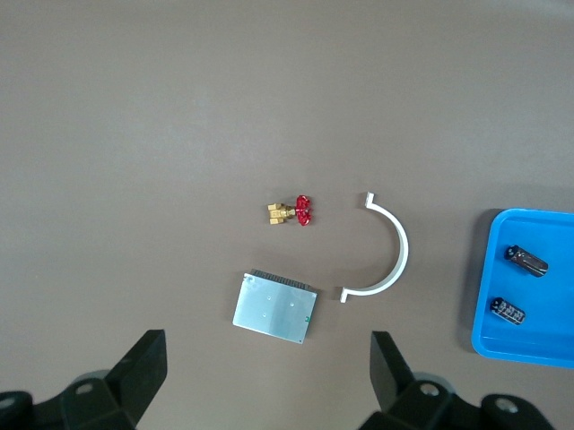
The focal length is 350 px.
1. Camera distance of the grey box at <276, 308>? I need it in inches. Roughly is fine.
24 in
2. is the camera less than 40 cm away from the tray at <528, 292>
no
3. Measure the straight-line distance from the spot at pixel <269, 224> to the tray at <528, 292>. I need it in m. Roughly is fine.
0.47 m
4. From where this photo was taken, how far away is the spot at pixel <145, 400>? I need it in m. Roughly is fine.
0.13 m
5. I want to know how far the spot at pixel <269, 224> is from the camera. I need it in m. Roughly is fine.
0.63 m
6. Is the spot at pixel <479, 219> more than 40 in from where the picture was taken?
no
